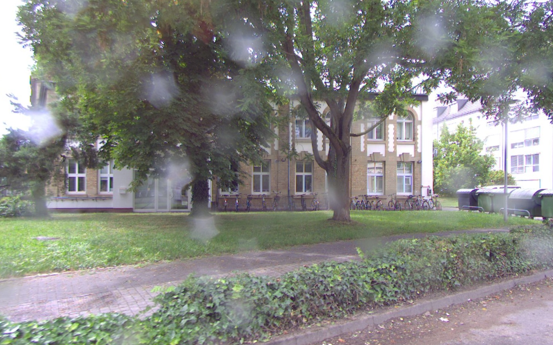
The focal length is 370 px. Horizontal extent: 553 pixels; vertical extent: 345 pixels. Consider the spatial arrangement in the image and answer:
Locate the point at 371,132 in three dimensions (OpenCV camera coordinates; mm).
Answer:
(6650, -2660, 26114)

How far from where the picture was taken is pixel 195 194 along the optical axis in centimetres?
1693

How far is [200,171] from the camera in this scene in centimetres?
1177

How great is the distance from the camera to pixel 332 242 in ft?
27.4

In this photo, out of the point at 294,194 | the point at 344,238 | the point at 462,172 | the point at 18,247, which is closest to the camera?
the point at 18,247

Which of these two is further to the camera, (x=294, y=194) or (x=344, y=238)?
(x=294, y=194)

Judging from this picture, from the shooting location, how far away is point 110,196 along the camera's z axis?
72.2ft

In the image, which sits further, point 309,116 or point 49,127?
point 49,127

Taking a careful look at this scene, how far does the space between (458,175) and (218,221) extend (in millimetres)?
34131

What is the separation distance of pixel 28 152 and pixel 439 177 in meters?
36.0

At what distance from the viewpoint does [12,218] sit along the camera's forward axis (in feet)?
48.5

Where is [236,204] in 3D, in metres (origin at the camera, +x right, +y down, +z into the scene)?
(-2.64, 2.04, 24.58)

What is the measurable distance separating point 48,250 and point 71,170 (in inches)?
986

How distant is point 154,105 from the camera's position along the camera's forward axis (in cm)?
1205

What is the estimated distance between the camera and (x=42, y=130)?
16727 mm

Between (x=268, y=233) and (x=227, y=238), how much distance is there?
1.38 meters

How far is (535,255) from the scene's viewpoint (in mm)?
6192

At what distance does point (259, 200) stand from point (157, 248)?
1730cm

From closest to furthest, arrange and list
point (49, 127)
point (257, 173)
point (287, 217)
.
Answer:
point (287, 217), point (49, 127), point (257, 173)

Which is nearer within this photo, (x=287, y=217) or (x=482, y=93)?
(x=482, y=93)

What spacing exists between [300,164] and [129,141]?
19.1 meters

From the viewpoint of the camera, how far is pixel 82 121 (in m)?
16.4

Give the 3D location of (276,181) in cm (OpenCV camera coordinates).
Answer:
(2, 62, 2490)
